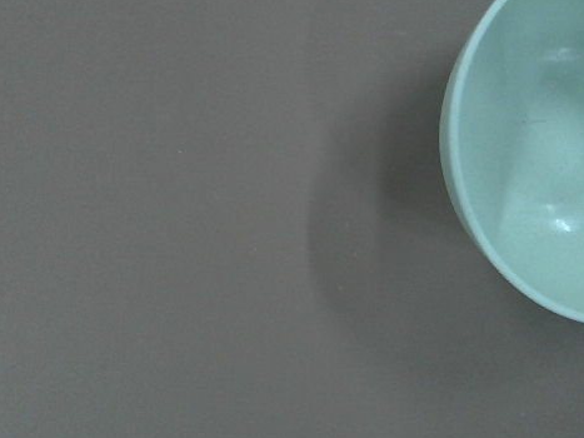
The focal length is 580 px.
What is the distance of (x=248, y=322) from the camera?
9.56 inches

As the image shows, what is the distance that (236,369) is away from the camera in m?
0.244

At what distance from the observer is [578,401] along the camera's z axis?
26.1 centimetres

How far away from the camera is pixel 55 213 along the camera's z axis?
0.759 ft

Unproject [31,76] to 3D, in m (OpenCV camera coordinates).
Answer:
(-0.100, -0.055, 0.226)

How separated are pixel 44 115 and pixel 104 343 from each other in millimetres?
92

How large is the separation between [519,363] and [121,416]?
0.171m

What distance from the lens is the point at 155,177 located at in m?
0.234

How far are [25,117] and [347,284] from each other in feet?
0.471

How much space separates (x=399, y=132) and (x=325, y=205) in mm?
44

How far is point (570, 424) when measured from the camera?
0.858 ft

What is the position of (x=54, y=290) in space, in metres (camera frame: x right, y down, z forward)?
(-0.093, 0.028, 0.234)

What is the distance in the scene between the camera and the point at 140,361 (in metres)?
0.240

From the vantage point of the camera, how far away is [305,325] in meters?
0.245

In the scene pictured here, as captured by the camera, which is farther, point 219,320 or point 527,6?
point 219,320

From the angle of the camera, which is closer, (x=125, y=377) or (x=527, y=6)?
(x=527, y=6)

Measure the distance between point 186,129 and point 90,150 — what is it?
38 mm

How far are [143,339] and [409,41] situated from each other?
0.164m

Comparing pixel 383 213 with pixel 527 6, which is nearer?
pixel 527 6

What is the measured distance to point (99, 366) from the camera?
23.8 centimetres

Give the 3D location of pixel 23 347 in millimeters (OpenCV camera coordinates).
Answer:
(-105, 50, 235)
